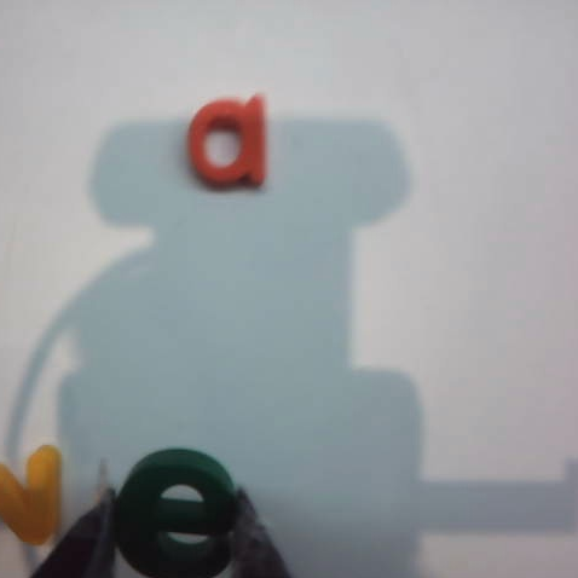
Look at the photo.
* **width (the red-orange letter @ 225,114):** 0.8in
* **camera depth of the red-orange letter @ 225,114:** 5.7in
